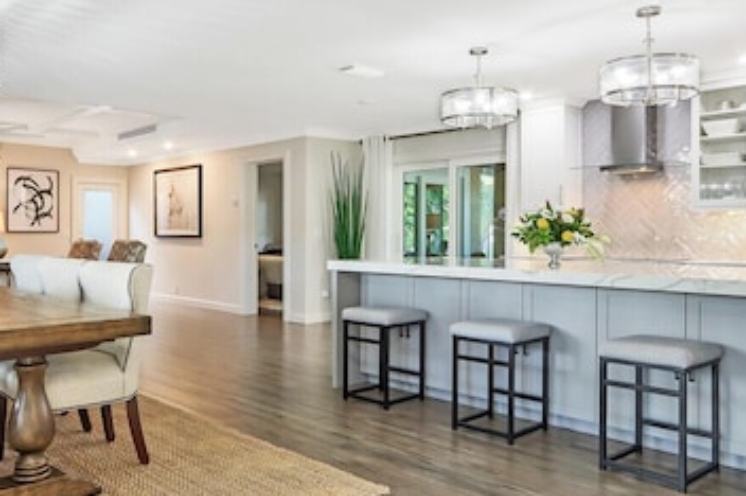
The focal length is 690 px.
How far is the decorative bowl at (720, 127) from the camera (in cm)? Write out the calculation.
Edges: (699, 128), (745, 126)
Real size ≈ 37.4 cm
Size in the image = √((745 - 699)² + (128 - 126)²) = 46 px
Depth = focal length · real size / size in the image = 690 · 37.4 / 46 = 561.0 cm
